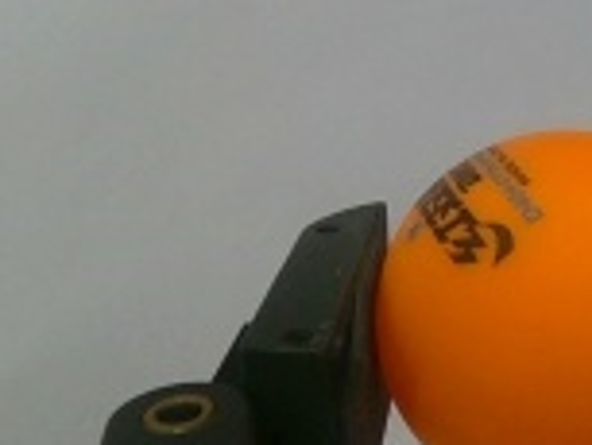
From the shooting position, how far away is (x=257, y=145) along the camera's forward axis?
0.21 m

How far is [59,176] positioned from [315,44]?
0.07 metres

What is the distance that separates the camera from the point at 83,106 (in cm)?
21.3

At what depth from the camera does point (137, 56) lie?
0.22m

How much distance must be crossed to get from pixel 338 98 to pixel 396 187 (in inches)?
1.14

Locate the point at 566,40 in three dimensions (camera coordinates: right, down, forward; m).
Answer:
(0.073, -0.049, 0.220)

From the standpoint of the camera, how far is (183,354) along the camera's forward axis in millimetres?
180

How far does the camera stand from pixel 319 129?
0.21 meters

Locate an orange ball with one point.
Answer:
(555,319)

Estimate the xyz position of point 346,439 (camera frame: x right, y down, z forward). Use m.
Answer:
(0.005, 0.020, 0.077)

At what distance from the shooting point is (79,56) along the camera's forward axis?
0.22m

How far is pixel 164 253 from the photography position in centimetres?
19.2

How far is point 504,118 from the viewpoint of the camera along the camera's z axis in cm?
20.8

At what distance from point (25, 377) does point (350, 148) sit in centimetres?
8.6

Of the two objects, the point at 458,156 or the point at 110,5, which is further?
the point at 110,5

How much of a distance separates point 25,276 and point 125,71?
0.06 meters
